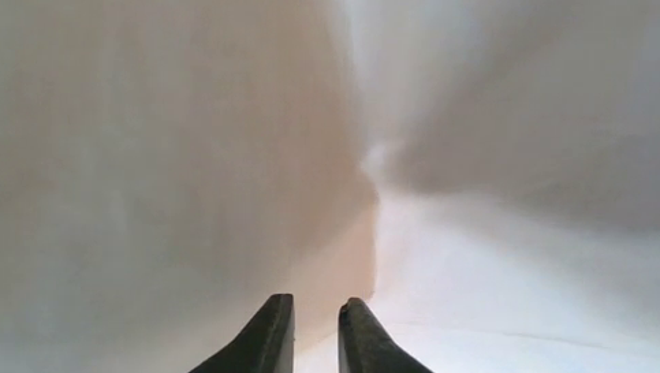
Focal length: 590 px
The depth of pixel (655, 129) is 10.0 centimeters.
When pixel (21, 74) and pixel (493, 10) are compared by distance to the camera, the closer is pixel (493, 10).
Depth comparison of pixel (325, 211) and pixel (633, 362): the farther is pixel (325, 211).
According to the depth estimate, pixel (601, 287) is 13.5 centimeters from the camera.
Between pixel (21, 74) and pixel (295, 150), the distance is 6.7 centimeters.
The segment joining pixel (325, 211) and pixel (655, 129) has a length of 9.4 centimeters.
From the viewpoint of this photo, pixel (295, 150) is 15.9 centimeters away.
